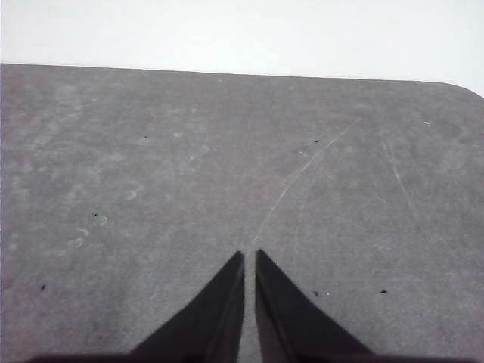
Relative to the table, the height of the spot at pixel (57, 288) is 0 millimeters.
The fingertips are 117 millimeters off the table.
